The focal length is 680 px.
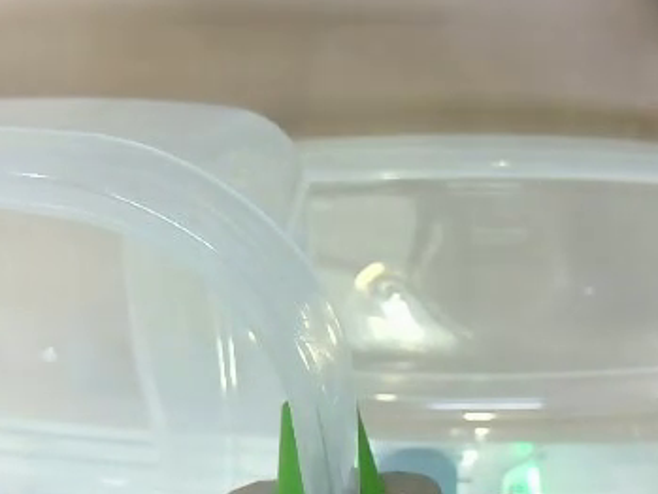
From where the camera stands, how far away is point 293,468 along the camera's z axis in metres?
0.119

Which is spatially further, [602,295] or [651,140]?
[602,295]

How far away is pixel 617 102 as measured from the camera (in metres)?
0.316

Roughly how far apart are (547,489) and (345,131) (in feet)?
0.776

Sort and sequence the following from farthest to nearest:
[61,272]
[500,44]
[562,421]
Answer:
1. [562,421]
2. [61,272]
3. [500,44]

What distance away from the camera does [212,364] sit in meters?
0.360

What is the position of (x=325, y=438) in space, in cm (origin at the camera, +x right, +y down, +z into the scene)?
(-0.1, 3.3, 11.4)

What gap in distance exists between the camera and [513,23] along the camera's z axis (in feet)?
0.994

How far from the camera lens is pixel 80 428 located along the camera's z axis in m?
0.392

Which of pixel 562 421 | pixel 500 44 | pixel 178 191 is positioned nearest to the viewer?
pixel 178 191

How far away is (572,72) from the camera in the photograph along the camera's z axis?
0.311m

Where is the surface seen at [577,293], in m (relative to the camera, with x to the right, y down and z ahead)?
(0.138, 0.024, 0.362)

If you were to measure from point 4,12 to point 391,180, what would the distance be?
216 mm

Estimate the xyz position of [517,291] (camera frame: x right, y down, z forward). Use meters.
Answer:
(0.103, 0.023, 0.364)

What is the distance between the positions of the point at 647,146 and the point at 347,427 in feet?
0.905

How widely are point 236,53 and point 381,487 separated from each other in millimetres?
246

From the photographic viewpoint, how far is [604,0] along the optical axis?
0.295 m

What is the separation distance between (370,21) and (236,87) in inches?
2.81

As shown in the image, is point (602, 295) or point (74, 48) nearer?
point (74, 48)

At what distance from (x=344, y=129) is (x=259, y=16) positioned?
68 mm

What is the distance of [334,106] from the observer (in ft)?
1.068

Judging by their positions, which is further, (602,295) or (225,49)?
(602,295)

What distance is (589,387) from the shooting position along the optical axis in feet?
1.279
